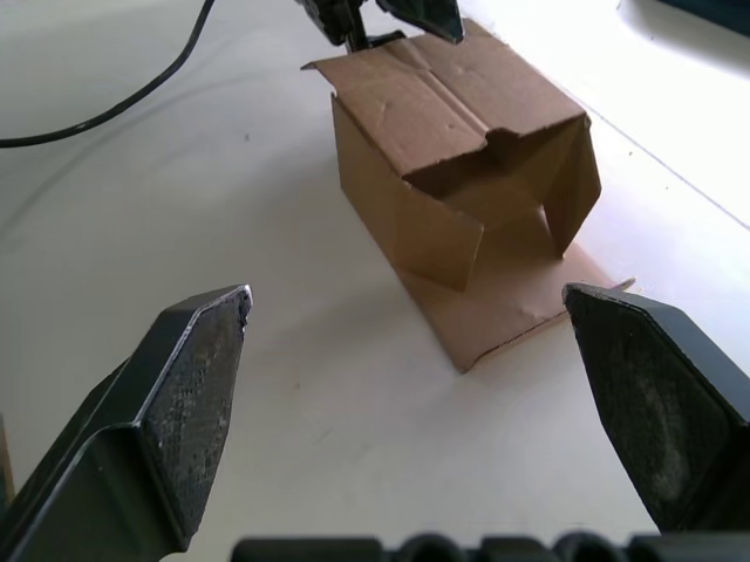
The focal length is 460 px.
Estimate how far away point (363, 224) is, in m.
0.252
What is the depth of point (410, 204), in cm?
19.3
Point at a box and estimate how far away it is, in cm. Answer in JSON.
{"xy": [449, 223], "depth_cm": 19.1}
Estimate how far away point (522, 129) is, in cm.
20.4
